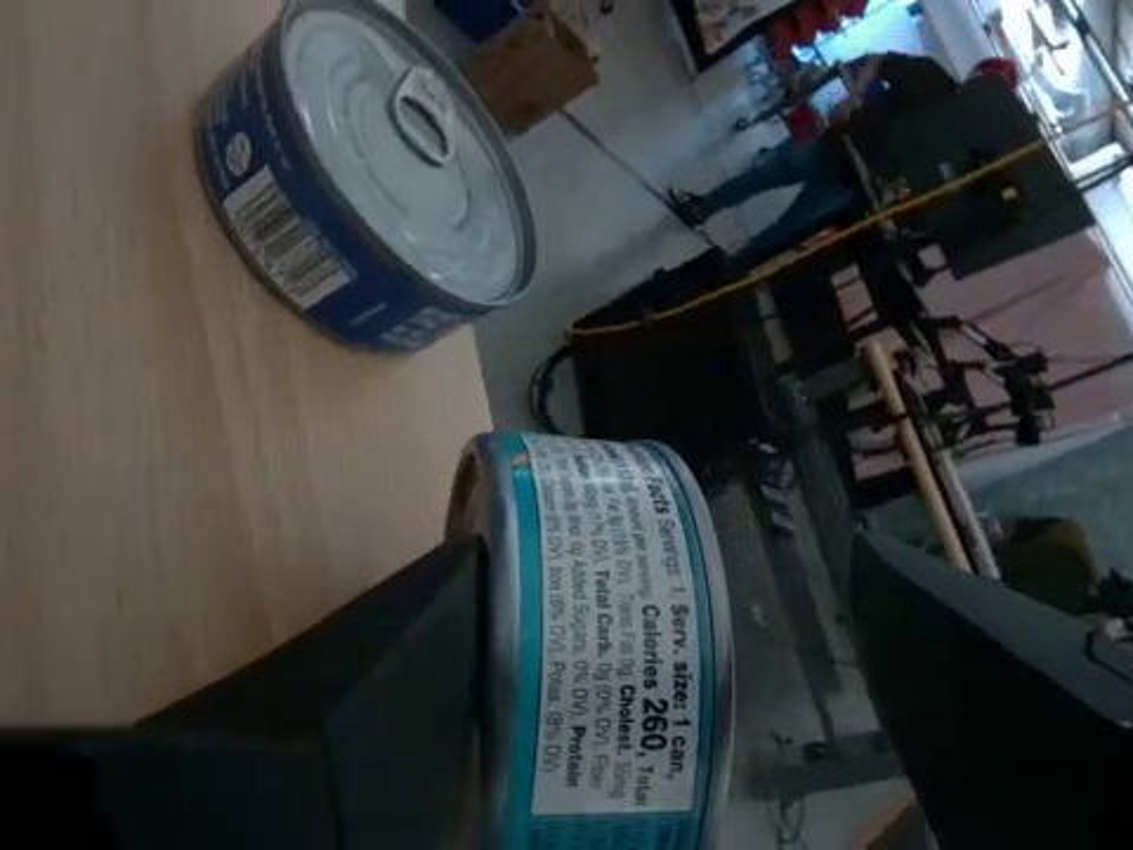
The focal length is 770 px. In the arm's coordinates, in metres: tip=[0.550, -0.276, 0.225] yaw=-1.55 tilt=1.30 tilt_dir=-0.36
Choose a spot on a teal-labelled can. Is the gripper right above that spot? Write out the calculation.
Teal-labelled can: pixel (610, 638)
Where the gripper would land: (664, 561)
Gap right in the picture ≈ -0.010 m
Gap up in the picture ≈ -0.016 m
Picture right, in the arm's axes = (cos(yaw), sin(yaw)) = (cos(-1.55), sin(-1.55)) = (0.021, -1.000)
Picture up, in the arm's axes = (-sin(yaw), cos(yaw)) = (1.000, 0.021)
Move = gap right * picture right + gap up * picture up = -0.010 * (0.021, -1.000) + (-0.016) * (1.000, 0.021) = (-0.016, 0.010) m
Target = tip + move = (0.550, -0.276) + (-0.016, 0.010) = (0.534, -0.266) m
Length of the move = sqrt((-0.016)^2 + 0.010^2) = 0.019 m
Lined up (within 0.02 m)? 0.019 < 0.02, so yes
